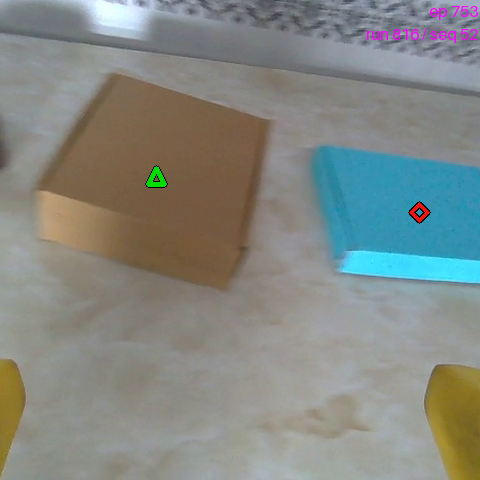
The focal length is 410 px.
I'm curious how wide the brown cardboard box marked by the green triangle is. 15.0 cm.
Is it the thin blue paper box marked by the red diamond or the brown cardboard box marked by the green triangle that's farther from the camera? The thin blue paper box.
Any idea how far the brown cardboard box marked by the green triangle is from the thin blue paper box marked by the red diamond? 24.3 cm.
